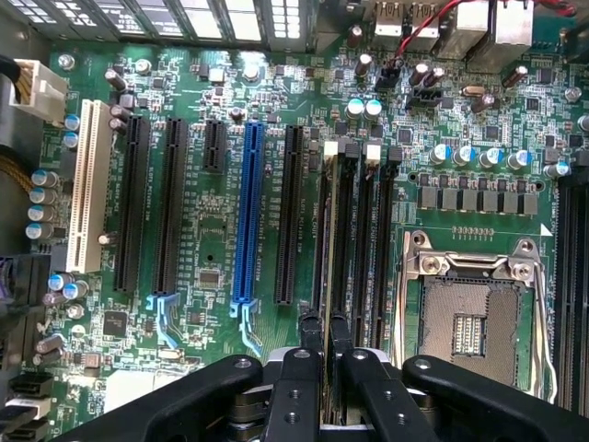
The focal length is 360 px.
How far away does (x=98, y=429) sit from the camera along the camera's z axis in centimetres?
7.2

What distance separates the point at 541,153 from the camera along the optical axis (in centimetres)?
18.9

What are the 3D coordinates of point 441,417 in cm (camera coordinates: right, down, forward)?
(4.0, 5.2, 9.7)

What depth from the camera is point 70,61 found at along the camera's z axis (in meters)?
0.193

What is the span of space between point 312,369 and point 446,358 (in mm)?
111

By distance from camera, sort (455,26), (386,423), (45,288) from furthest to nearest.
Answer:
1. (45,288)
2. (455,26)
3. (386,423)

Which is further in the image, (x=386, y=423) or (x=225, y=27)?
(x=225, y=27)

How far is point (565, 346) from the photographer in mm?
182

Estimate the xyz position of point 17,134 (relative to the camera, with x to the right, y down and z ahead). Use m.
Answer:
(-0.142, -0.046, 0.184)

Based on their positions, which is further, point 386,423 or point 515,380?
point 515,380

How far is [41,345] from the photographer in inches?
6.95

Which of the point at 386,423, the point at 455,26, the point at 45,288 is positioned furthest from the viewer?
the point at 45,288

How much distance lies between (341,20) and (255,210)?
0.351 ft

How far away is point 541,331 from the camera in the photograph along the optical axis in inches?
7.21

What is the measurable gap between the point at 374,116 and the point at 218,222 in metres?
0.097

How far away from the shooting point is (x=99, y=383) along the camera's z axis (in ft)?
0.612

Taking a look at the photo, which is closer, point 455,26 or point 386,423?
point 386,423

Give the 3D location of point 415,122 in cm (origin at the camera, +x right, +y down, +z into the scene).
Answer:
(6.4, -5.4, 19.0)

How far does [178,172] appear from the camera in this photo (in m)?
0.186

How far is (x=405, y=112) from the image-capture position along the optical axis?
0.626 feet

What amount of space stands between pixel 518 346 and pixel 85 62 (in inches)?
10.75

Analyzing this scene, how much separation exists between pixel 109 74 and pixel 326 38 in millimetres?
113

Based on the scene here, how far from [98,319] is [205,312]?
0.057m
